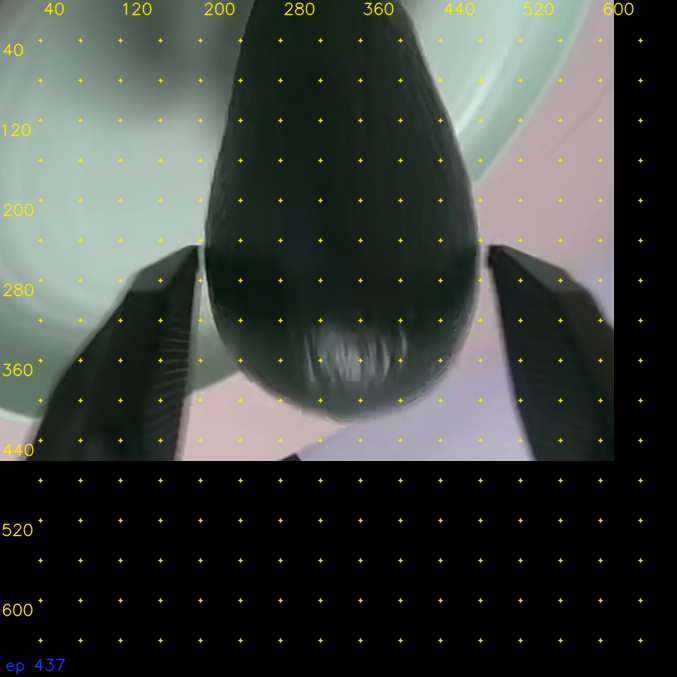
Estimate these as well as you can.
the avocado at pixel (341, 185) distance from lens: 0.12 metres.
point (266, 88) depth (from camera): 0.12 metres.
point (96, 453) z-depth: 0.08 metres.
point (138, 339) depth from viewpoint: 0.10 metres.
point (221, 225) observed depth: 0.13 metres.
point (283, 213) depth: 0.12 metres.
